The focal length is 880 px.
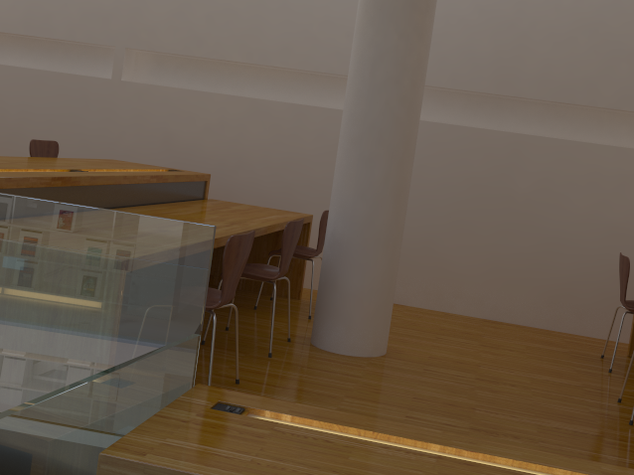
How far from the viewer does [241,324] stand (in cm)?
518

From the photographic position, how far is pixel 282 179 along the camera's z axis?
22.1 feet

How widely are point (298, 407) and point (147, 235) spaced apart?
0.78m

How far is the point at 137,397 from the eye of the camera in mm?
2662

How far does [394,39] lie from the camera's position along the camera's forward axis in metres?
4.60

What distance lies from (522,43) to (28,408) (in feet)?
16.5

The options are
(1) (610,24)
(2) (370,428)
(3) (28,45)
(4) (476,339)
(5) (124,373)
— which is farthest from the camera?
(3) (28,45)

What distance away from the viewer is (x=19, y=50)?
24.1ft

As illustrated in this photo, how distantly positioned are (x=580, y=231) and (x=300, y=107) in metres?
2.26

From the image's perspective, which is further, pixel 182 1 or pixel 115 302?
pixel 182 1

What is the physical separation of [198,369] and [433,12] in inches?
88.8

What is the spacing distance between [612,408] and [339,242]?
63.8 inches

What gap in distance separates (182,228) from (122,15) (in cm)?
436

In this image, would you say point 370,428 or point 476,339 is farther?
point 476,339

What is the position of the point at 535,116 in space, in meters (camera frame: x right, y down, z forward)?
(1.63, -0.90, 6.52)

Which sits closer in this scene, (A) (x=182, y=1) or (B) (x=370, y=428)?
(B) (x=370, y=428)

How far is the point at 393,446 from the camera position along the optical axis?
2.69m

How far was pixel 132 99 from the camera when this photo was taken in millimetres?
6930

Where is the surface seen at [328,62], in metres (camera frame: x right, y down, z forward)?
(0.09, -1.32, 6.59)

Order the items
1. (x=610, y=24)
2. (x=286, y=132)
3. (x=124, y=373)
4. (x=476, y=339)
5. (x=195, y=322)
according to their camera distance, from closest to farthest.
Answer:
1. (x=124, y=373)
2. (x=195, y=322)
3. (x=476, y=339)
4. (x=610, y=24)
5. (x=286, y=132)

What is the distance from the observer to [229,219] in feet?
16.7

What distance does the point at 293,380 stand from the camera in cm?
415

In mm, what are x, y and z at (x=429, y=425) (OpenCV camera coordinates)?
(472, 785, 3731)
